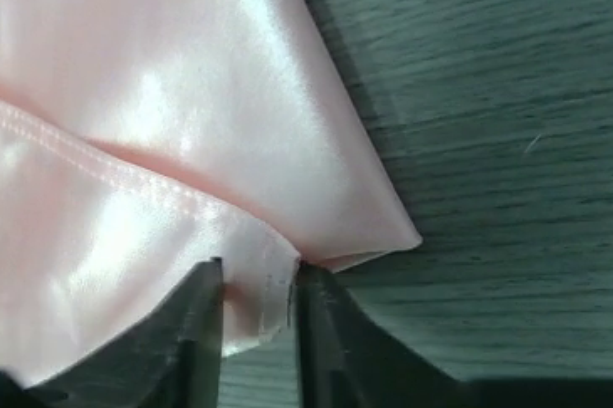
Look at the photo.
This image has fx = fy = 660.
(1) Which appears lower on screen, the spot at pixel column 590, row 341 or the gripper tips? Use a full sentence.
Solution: The spot at pixel column 590, row 341 is lower in the picture.
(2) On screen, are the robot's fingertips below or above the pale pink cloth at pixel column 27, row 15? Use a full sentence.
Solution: In the picture, the robot's fingertips are below the pale pink cloth at pixel column 27, row 15.
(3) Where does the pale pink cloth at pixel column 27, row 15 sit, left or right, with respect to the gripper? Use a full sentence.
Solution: Relative to the end effector, the pale pink cloth falls on the left.
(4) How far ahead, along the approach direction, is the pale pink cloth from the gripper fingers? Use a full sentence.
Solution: Depth-wise, along the approach, the pale pink cloth lies in front of the fingers by 73 mm.
